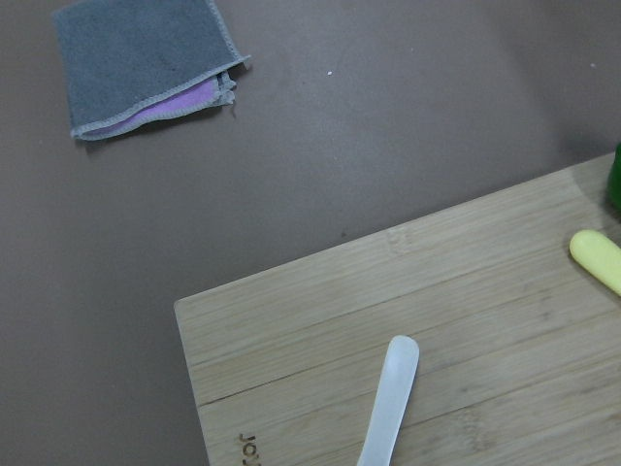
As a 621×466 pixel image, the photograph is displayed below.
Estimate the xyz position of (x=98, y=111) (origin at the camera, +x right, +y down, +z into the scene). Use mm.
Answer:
(-153, -87, 322)

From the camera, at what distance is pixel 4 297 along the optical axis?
30.1 cm

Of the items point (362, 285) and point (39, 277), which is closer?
point (362, 285)

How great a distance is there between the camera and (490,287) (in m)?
0.260

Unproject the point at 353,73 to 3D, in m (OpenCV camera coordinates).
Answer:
(0.030, -0.115, 0.325)

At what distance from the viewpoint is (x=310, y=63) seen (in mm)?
331

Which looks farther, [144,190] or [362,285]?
[144,190]

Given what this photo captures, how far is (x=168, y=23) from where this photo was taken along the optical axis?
34.0cm

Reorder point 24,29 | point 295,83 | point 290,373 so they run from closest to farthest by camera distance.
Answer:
point 290,373 → point 295,83 → point 24,29

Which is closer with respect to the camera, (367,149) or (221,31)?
(367,149)

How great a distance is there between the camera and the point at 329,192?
30.1 centimetres

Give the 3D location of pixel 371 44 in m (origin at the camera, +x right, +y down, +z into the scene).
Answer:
(0.044, -0.138, 0.331)

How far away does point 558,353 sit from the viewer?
0.809 ft

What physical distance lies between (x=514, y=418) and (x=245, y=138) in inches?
9.50

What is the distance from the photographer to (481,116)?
306mm

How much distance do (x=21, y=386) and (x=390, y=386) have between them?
0.230m

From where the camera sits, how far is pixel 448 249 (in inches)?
10.55

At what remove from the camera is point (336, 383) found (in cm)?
25.3

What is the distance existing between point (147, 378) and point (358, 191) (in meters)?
0.178

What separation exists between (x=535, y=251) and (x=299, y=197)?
14.9cm

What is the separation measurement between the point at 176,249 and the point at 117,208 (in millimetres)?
54

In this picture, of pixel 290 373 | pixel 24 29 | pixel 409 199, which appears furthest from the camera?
pixel 24 29

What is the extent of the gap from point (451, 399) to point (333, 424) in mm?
66
